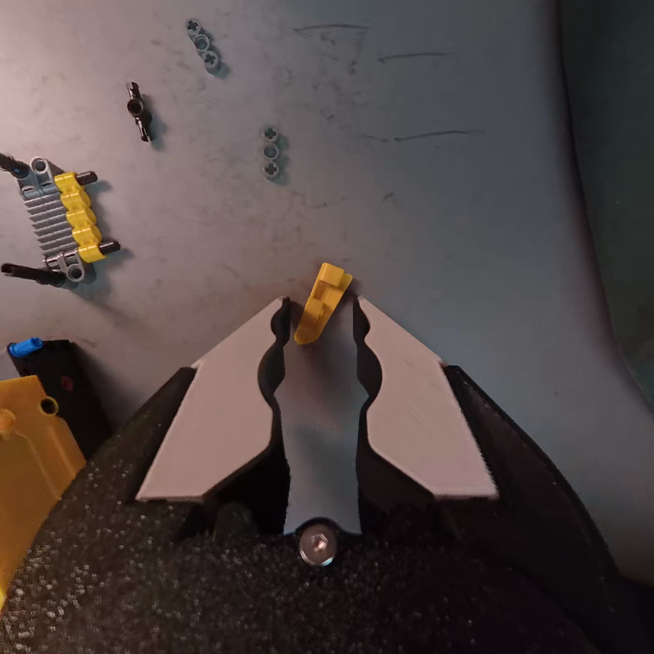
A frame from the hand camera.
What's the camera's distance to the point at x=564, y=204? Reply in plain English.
I'd estimate 159 millimetres.
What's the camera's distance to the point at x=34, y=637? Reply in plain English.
I'd estimate 44 millimetres.
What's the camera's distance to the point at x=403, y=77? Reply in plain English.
I'd estimate 157 millimetres.
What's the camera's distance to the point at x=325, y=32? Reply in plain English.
I'd estimate 156 millimetres.
